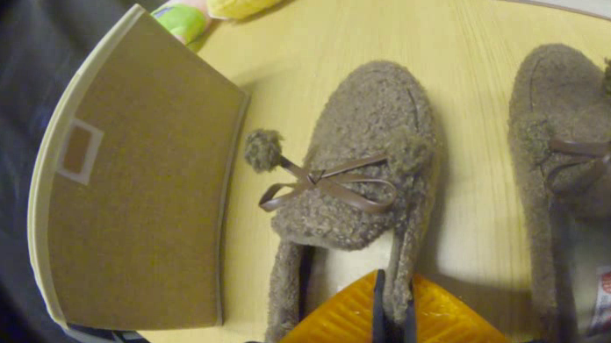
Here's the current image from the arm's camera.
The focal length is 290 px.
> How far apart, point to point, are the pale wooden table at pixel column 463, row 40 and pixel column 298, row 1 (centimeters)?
Approximately 28.1 cm.
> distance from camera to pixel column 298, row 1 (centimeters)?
Approximately 36.9 cm.
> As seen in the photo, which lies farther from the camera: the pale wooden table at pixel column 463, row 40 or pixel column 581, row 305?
The pale wooden table at pixel column 463, row 40.
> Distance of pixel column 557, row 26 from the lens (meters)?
Approximately 0.156 m.
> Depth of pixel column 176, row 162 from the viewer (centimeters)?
Approximately 22.6 cm.
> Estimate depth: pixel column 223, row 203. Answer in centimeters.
Approximately 26.8 cm.
